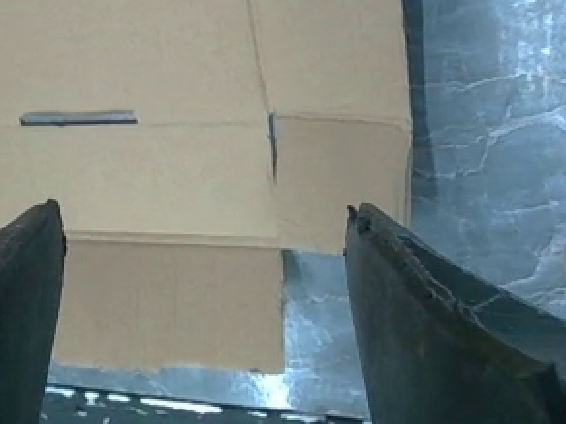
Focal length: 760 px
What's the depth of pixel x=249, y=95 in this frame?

That's 0.312 meters.

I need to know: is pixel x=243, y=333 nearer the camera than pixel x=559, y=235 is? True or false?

False.

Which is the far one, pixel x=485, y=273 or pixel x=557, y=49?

That's pixel x=485, y=273.

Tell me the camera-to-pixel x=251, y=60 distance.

I'd say 0.303 meters.

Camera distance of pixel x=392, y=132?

Maybe 0.307 meters.

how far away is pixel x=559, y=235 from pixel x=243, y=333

Roughly 0.151 meters in a straight line.

